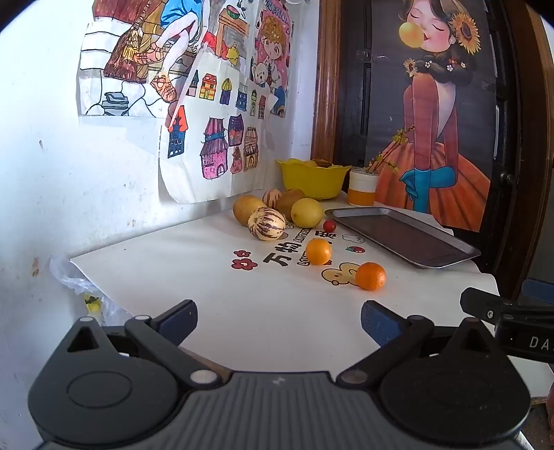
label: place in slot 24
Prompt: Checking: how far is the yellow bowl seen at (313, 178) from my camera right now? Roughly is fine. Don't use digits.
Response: Sixty-three centimetres

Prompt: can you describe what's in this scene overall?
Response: a white table has some round fruit-like items, two small orange balls or fruits, a dark tray and a yellow tub on it. colourful cartoon drawings hang on the wall to the left, and a big picture of a girl blowing bubble gum is at the back right. black gripper parts show along the bottom edge.

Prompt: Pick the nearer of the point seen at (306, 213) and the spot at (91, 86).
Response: The spot at (91, 86)

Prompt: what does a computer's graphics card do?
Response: it handles the work of drawing images and video so they can be shown on a screen.

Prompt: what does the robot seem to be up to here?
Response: probably sorting or picking up fruit

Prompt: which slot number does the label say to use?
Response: the label says to use slot 24.

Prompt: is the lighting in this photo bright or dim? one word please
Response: bright

